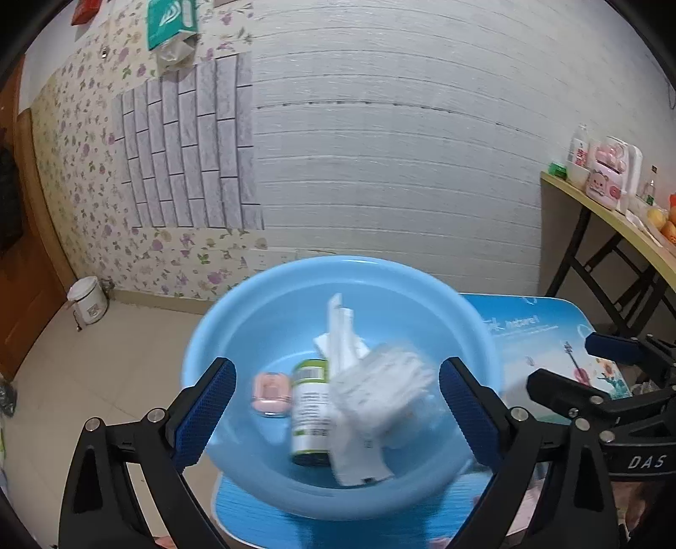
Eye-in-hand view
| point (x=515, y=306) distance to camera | 14.6 inches |
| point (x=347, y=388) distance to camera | 7.3 inches |
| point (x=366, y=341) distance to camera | 12.1 inches |
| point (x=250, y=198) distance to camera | 30.3 inches |
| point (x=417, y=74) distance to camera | 19.3 inches |
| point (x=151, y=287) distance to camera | 42.7 inches |
